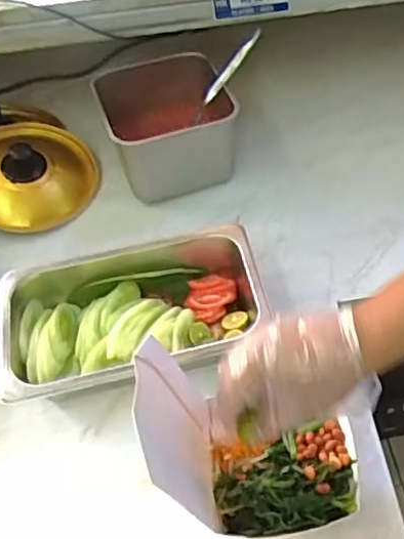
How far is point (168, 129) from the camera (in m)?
0.763
